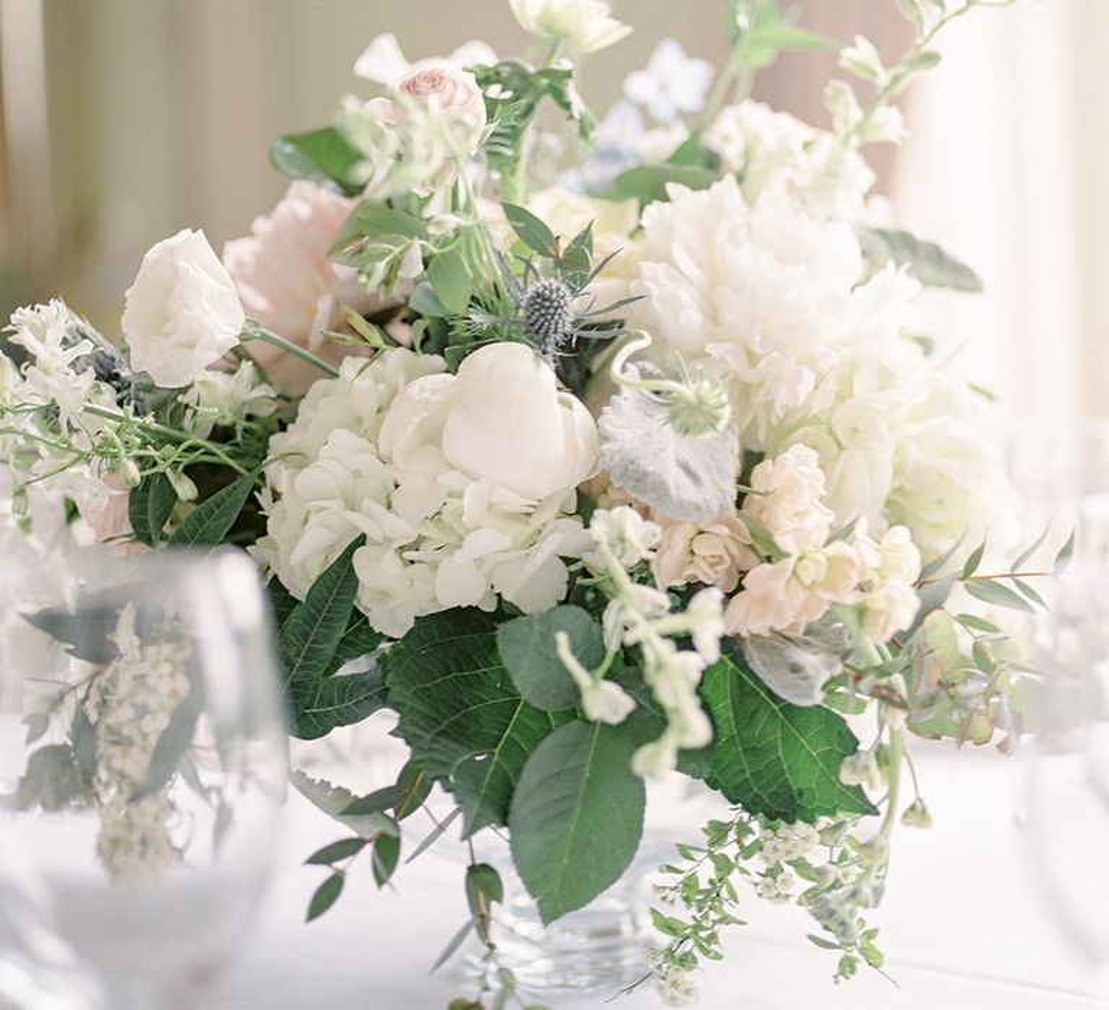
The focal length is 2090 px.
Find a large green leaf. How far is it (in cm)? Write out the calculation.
Pixel: (462, 712)
Edges: (431, 616), (503, 821)
Apparent size = √((503 - 431)² + (821 - 616)²) = 217 px
True size ≈ 9.1 cm
Depth = focal length · true size / apparent size = 2090 · 9.1 / 217 = 87.6 cm
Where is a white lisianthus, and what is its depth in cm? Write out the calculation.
Pixel: (181, 310)
Edges: (169, 388), (194, 231)
Apparent size = √((194 - 169)² + (388 - 231)²) = 159 px
True size ≈ 6.9 cm
Depth = focal length · true size / apparent size = 2090 · 6.9 / 159 = 90.7 cm
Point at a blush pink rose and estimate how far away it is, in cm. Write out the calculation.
Pixel: (296, 279)
Edges: (293, 391), (298, 179)
Apparent size = √((298 - 293)² + (391 - 179)²) = 212 px
True size ≈ 10.8 cm
Depth = focal length · true size / apparent size = 2090 · 10.8 / 212 = 106.5 cm
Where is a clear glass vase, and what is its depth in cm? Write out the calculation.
Pixel: (575, 935)
Edges: (470, 960), (649, 922)
Apparent size = √((649 - 470)² + (960 - 922)²) = 183 px
True size ≈ 8.6 cm
Depth = focal length · true size / apparent size = 2090 · 8.6 / 183 = 98.2 cm
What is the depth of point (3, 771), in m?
0.77
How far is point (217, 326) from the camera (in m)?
0.91
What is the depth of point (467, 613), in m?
0.90
